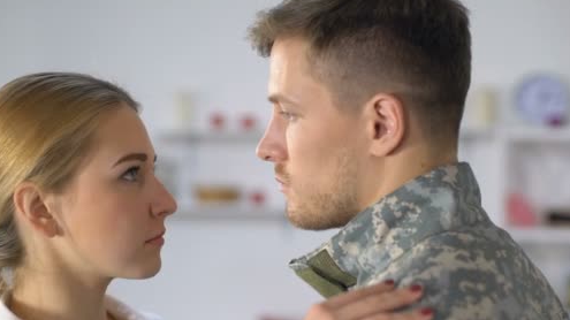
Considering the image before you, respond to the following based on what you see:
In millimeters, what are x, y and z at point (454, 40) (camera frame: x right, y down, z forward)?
(295, -207, 1390)

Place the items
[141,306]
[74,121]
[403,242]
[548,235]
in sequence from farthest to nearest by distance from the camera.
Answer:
[141,306]
[548,235]
[74,121]
[403,242]

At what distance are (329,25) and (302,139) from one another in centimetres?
20

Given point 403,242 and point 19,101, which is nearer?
point 403,242

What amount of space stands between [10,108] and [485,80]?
359cm

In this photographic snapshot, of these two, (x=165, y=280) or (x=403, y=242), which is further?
(x=165, y=280)

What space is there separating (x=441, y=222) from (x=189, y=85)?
4050mm

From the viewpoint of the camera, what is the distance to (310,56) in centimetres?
138

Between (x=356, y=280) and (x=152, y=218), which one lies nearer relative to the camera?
(x=356, y=280)

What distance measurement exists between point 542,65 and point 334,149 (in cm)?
368

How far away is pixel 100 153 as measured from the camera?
62.9 inches

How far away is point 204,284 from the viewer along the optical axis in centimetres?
512

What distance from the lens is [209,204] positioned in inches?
192

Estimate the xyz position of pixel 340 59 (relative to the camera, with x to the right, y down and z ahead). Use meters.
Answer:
(0.09, -0.17, 1.37)

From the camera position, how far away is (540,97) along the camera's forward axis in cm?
462

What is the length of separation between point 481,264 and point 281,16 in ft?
1.91

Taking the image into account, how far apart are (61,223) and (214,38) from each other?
11.8ft

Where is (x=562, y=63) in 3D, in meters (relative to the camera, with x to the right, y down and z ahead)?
(1.61, -0.56, 4.65)

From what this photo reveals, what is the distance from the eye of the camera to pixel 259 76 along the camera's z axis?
5.02 m

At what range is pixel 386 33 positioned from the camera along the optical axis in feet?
4.44

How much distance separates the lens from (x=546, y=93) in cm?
461

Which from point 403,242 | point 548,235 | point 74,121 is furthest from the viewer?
point 548,235

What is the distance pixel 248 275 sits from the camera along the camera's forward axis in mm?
5050
